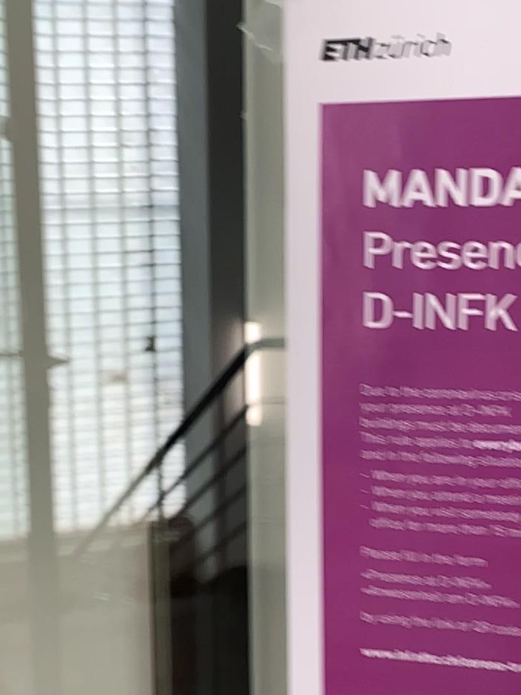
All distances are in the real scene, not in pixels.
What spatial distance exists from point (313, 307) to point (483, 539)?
10 cm

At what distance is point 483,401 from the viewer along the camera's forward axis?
1.35ft

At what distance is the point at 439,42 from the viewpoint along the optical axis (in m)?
0.39

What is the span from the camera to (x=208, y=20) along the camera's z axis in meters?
0.84

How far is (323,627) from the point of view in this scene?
1.48 ft

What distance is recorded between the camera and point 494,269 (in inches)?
15.9

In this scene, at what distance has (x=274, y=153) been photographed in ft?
2.94

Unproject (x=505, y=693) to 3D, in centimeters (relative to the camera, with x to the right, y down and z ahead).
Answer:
(9, 12, 43)

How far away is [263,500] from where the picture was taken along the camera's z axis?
92cm

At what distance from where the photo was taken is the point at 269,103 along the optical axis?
88cm

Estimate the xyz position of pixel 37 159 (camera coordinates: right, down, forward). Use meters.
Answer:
(-0.22, -0.18, 1.15)

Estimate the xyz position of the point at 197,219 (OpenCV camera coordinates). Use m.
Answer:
(-0.05, -0.10, 0.88)

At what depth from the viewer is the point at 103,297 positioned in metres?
1.09
